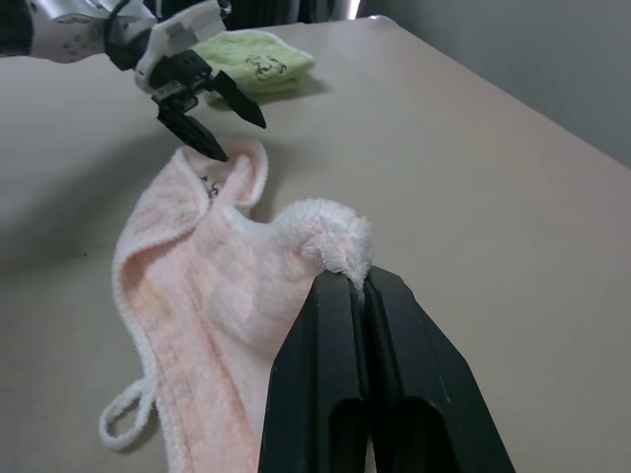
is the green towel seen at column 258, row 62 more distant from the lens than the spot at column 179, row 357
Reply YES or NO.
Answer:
YES.
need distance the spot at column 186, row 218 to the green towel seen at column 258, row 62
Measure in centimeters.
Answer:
Around 29.7 centimeters.
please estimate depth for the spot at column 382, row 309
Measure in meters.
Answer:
Around 0.073 meters.
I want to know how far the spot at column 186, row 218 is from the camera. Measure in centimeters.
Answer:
Around 33.5 centimeters.
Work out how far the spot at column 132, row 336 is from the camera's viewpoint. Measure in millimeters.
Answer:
Around 270 millimeters.
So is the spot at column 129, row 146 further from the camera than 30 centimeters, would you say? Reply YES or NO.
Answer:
YES.
